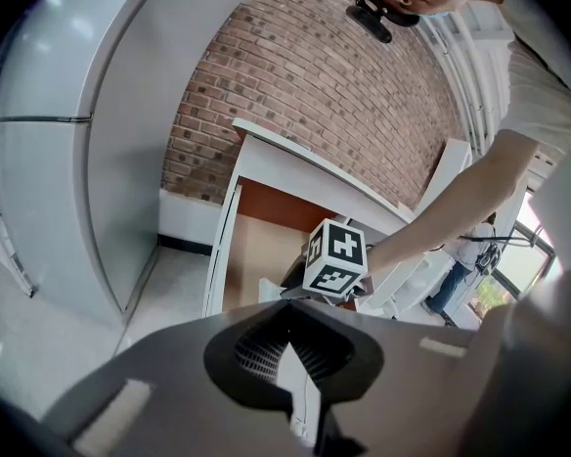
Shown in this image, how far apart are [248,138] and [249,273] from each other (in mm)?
279

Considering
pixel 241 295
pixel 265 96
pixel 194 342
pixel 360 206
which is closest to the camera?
pixel 194 342

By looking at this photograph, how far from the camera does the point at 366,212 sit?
1.317 feet

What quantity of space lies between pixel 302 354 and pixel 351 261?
0.122 metres

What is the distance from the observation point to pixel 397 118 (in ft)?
2.691

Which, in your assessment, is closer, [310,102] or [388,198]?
[310,102]

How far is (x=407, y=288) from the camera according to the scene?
1.232 m

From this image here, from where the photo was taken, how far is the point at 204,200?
2.592 ft

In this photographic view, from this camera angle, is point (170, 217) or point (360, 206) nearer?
point (360, 206)

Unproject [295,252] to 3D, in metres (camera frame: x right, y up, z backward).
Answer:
(0.030, -0.072, -0.426)

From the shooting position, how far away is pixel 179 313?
1.965 feet

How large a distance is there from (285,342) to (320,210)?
368mm

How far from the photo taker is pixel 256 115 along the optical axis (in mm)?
643

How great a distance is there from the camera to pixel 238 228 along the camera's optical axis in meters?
0.373

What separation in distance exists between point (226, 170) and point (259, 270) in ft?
2.081

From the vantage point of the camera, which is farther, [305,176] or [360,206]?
[360,206]

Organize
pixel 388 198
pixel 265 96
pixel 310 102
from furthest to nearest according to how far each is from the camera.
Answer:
1. pixel 388 198
2. pixel 310 102
3. pixel 265 96

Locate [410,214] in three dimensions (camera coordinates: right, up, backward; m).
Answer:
(1.224, 0.137, -1.185)

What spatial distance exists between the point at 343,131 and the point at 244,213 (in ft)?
2.766

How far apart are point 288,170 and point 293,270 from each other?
0.686 feet

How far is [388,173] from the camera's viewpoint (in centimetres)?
106.6

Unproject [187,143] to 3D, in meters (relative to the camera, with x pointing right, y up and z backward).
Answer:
(-0.500, 0.431, -0.613)

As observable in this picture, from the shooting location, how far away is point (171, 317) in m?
0.566
